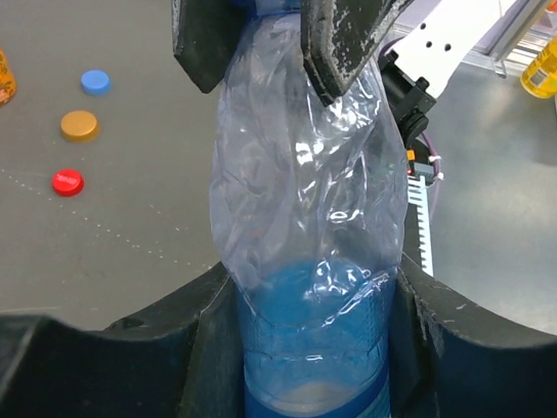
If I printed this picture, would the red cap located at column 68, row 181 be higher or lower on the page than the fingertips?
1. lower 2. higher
2
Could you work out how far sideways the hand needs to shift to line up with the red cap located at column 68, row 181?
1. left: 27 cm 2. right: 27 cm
1
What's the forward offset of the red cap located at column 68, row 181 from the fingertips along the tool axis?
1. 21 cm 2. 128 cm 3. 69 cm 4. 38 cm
1
